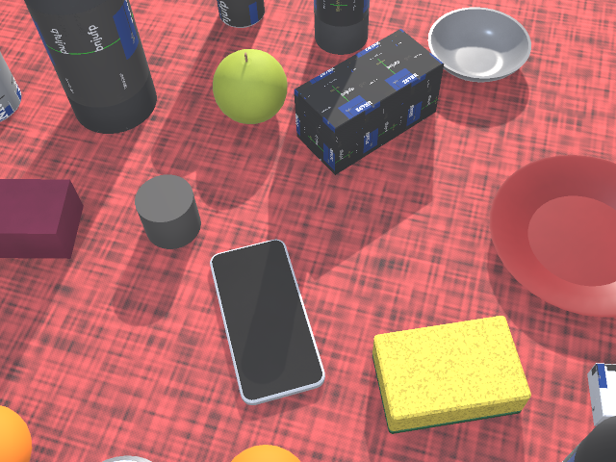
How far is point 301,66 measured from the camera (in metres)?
0.793

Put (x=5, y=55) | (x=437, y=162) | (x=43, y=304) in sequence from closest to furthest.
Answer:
(x=43, y=304)
(x=437, y=162)
(x=5, y=55)

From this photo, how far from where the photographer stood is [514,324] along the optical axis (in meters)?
0.619

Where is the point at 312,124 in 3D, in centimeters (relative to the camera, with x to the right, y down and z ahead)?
(0.4, -10.1, 69.0)

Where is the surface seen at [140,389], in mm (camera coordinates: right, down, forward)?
(-139, 131, 598)

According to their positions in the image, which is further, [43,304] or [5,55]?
[5,55]

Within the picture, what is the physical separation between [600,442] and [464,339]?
6.63 inches

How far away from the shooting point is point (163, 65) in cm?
80.1

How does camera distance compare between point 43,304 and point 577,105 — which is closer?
point 43,304

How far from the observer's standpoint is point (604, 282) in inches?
24.93

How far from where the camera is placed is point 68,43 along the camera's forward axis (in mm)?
647

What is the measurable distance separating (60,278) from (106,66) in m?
0.201

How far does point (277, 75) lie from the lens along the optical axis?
709 millimetres

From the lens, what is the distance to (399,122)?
2.358ft

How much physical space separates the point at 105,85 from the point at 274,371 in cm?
32.0

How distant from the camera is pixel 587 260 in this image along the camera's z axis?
0.646 meters

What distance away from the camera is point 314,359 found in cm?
59.8

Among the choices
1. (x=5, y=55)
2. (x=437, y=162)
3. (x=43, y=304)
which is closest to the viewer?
(x=43, y=304)

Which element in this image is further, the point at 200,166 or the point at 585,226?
the point at 200,166

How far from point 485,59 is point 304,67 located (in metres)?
0.197

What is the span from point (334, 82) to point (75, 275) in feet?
0.981

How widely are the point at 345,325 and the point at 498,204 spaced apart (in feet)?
0.599

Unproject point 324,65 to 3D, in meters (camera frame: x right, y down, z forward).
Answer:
(0.018, -0.181, 0.793)
